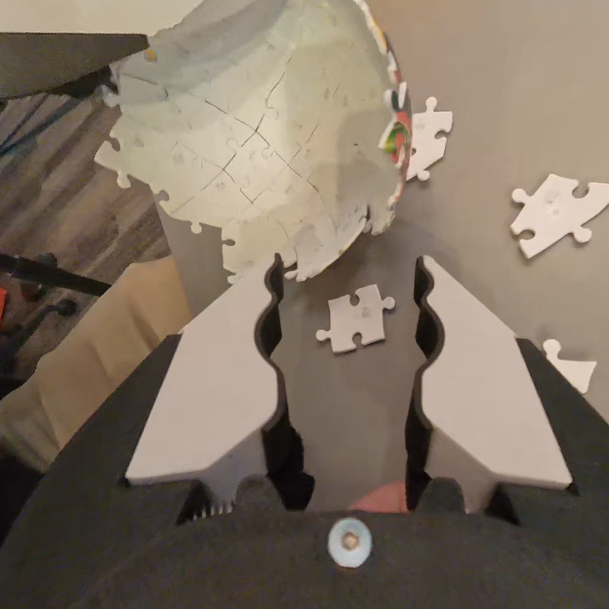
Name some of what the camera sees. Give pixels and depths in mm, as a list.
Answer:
- ball (253, 142): 195 mm
- tabletop (525, 96): 152 mm

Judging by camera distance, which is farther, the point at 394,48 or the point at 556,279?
the point at 394,48

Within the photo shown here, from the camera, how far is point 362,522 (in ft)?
0.171

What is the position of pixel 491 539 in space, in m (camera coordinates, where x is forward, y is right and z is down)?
(0.048, 0.026, 0.032)

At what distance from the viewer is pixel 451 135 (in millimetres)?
168

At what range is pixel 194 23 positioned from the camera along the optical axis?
4.56 inches

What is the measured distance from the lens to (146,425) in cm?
7.5

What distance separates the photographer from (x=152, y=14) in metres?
0.107

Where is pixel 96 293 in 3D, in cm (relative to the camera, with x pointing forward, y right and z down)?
(73.2, -37.9, -2.3)

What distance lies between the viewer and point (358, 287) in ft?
0.582

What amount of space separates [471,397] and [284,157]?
168 millimetres

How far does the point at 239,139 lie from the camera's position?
0.194 m

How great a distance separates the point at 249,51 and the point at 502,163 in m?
0.125

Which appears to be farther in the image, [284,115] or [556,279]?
[284,115]

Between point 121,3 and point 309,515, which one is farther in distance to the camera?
point 121,3

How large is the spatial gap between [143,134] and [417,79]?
14.3 cm

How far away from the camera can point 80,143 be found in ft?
7.067

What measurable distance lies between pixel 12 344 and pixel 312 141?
1.897 metres
